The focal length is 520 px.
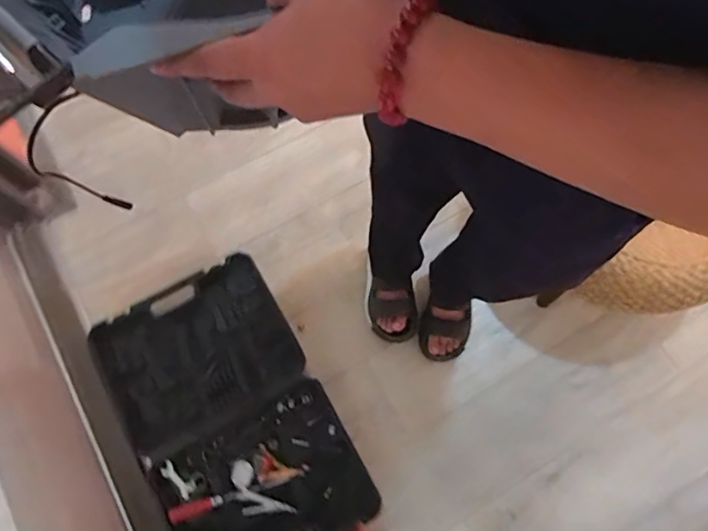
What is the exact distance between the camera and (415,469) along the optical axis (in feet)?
3.737

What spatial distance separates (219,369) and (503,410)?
25.83 inches

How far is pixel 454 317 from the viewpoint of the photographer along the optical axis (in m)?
1.198

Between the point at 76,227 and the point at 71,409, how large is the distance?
426 millimetres

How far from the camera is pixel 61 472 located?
1.087 meters

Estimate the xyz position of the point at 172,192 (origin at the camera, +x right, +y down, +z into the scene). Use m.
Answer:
(-0.471, -0.190, 1.339)

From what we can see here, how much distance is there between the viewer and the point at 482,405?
1.199 metres

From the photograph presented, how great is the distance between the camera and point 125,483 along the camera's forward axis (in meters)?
1.125

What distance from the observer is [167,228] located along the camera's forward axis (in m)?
1.295

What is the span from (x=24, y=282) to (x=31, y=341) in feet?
0.436

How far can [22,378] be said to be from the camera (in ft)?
3.680

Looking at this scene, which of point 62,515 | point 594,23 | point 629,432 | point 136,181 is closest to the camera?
point 594,23

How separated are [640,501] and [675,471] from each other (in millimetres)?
105

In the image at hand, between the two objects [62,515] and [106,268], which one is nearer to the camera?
[62,515]

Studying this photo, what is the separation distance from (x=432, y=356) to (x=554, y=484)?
375mm

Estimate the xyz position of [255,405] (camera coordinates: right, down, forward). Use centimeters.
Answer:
(-22.1, 31.3, 115.6)

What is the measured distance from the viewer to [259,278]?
1254mm

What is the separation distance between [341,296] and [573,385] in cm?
58.0

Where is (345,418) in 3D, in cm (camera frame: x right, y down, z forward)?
(-1.9, 34.2, 115.8)

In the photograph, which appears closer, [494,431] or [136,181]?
[494,431]

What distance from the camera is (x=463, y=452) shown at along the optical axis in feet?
3.809

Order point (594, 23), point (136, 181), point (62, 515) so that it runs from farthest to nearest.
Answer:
1. point (136, 181)
2. point (62, 515)
3. point (594, 23)

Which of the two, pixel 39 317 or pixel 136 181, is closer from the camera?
pixel 39 317
